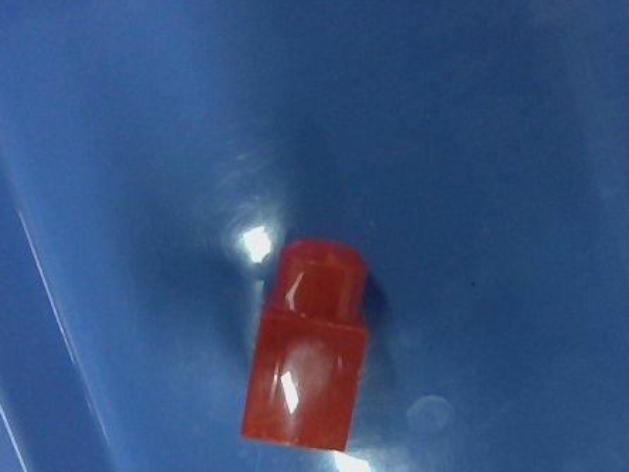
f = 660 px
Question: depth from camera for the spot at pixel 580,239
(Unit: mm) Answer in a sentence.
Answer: The spot at pixel 580,239 is at a depth of 211 mm.

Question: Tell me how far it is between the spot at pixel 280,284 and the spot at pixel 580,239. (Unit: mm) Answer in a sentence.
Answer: Measured point to point, the spot at pixel 280,284 and the spot at pixel 580,239 are 99 mm apart.

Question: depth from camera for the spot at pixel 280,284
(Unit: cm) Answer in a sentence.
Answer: The distance from the camera to the spot at pixel 280,284 is 19.4 cm.

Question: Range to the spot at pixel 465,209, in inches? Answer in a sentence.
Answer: The spot at pixel 465,209 lies at roughly 8.3 in from the camera.

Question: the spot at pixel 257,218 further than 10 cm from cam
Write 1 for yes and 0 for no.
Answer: 1

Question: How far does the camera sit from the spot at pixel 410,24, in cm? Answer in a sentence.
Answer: The distance from the camera to the spot at pixel 410,24 is 20.3 cm.

